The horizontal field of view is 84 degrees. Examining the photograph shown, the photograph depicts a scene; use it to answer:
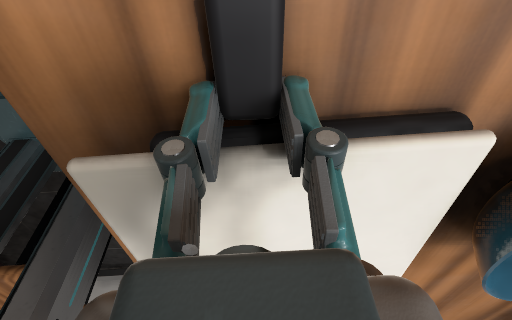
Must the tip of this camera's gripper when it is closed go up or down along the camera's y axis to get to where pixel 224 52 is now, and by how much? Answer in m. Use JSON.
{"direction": "up", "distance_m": 0.023}

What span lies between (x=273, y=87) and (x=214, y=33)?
33mm

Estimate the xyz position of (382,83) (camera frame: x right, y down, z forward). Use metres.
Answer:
(0.063, -0.038, 0.142)

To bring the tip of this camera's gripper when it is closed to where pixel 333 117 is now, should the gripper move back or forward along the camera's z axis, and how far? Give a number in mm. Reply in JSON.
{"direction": "forward", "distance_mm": 21}

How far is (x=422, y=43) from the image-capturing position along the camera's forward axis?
0.420 feet

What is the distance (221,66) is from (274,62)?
0.072 feet

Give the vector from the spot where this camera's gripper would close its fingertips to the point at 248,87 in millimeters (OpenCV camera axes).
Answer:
(-1, -12, -10)

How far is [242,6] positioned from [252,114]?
4.7 centimetres

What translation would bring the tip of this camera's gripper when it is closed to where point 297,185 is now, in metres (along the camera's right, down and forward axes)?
(0.024, 0.034, 0.016)

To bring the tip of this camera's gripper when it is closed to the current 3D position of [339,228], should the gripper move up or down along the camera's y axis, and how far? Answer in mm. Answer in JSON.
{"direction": "down", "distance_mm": 39}

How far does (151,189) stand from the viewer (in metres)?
0.150

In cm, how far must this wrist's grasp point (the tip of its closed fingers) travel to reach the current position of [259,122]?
2.2

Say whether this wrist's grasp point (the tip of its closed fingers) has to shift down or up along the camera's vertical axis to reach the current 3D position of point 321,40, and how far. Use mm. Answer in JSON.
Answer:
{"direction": "up", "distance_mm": 32}

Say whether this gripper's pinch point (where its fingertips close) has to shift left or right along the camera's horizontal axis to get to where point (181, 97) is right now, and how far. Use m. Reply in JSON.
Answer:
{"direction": "left", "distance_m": 0.035}

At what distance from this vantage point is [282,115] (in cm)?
13.7

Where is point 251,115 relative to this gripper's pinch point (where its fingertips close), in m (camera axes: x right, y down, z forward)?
(0.000, -0.001, 0.001)

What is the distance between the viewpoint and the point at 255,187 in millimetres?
151

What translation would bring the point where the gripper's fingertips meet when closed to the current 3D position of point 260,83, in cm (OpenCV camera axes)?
(0.4, -1.3, -1.1)

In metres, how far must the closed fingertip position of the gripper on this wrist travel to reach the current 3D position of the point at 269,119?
0.022

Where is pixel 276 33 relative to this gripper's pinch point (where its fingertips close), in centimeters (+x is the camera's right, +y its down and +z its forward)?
(1.0, -2.8, -2.5)
